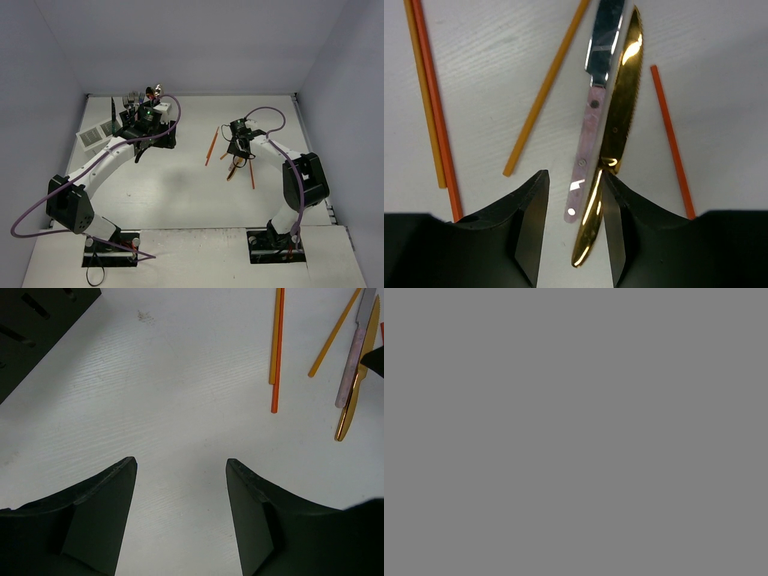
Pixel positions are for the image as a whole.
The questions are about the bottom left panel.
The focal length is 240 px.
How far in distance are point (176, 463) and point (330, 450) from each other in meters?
0.231

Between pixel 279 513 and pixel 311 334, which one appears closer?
pixel 279 513

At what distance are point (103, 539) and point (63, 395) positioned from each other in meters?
0.228

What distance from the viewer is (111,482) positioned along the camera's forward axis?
107mm

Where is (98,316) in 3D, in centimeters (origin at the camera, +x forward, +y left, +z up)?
(27.1, 10.7, 13.8)

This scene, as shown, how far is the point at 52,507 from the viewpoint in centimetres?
7.2

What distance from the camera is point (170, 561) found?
1.061ft

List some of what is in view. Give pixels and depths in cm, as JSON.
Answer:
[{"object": "black caddy", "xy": [36, 324], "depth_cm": 21.0}]

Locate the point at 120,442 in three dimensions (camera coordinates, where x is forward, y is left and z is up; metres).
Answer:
(0.292, 0.087, -0.008)

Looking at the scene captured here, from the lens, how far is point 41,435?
0.275m

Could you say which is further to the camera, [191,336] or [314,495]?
[314,495]

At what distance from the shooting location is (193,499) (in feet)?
1.045

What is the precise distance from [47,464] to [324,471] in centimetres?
38.2

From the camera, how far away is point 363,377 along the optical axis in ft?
1.121

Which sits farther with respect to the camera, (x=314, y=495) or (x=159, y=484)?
(x=314, y=495)

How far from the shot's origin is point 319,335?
323mm

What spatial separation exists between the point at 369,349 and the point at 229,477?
0.342 m

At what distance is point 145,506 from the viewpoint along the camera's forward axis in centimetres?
30.8
